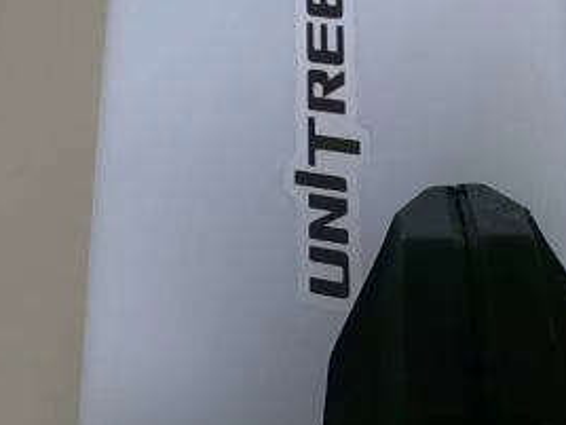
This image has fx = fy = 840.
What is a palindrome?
A palindrome is a word or phrase that reads the same forwards and backwards.
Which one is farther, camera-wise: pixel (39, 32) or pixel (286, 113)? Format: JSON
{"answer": "pixel (39, 32)"}
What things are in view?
A pale panel, a sticker with lettering, a black gripper and a beige surface
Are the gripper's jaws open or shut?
Shut, or nearly so
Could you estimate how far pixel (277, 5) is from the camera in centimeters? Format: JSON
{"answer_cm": 13.7}
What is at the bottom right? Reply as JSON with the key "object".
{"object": "black gripper"}
